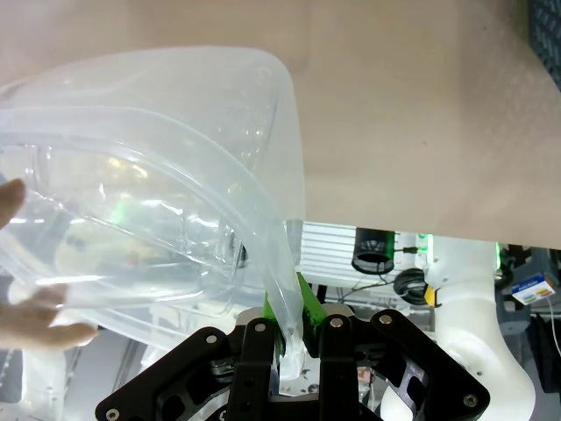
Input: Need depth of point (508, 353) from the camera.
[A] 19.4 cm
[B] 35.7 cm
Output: B
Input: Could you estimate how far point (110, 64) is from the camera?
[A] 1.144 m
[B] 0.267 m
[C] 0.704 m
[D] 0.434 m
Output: B
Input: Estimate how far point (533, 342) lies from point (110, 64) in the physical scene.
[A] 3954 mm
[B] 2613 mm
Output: B
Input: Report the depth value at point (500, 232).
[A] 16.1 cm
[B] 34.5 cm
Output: B
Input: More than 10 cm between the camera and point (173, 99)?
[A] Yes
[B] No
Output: A
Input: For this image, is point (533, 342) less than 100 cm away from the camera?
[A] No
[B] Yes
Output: A
